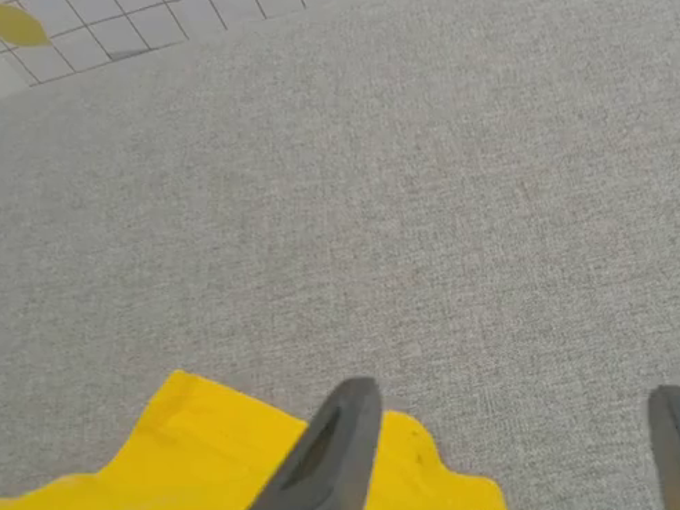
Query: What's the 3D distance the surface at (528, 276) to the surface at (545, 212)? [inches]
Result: The straight-line distance between the surface at (528, 276) and the surface at (545, 212) is 1.0 in.
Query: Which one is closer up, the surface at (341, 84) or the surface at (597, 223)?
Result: The surface at (341, 84) and the surface at (597, 223) differ in depth, and the closer of them is the surface at (597, 223).
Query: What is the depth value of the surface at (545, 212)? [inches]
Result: The camera depth at the surface at (545, 212) is 8.4 in.
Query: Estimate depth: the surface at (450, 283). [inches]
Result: Seen from the camera, the surface at (450, 283) lies at a depth of 8.2 in.
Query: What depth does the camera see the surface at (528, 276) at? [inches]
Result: The surface at (528, 276) is at a depth of 7.9 in.
